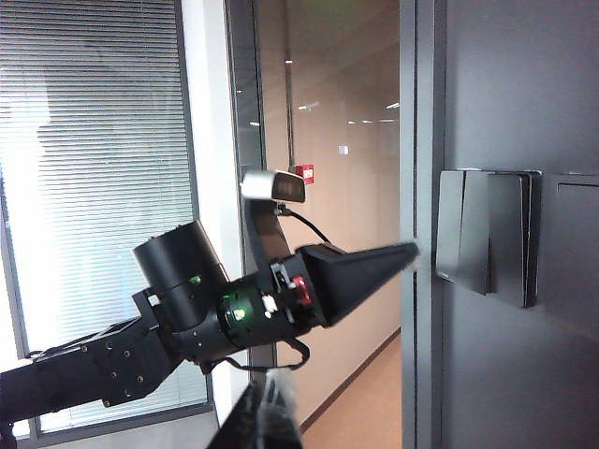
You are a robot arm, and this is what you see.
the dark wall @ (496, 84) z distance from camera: 29 centimeters.
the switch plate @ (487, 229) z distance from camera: 30 centimeters.
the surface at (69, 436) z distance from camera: 186 centimeters.
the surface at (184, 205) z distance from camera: 187 centimeters.
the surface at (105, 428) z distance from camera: 190 centimeters.
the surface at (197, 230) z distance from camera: 36 centimeters.
